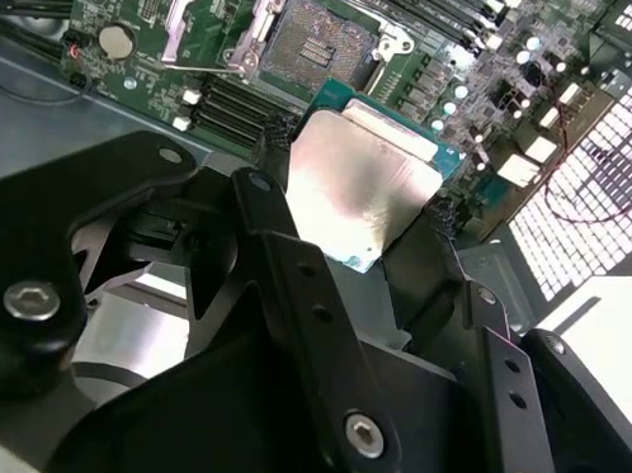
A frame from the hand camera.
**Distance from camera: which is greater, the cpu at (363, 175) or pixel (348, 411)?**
The cpu at (363, 175)

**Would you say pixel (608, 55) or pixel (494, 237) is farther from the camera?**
Pixel (494, 237)

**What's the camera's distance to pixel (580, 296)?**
25.2 cm

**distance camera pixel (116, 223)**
9.8 cm

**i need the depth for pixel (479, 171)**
35.7 cm

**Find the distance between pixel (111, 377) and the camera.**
37.2 cm

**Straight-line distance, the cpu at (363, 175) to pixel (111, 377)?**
30.8 cm

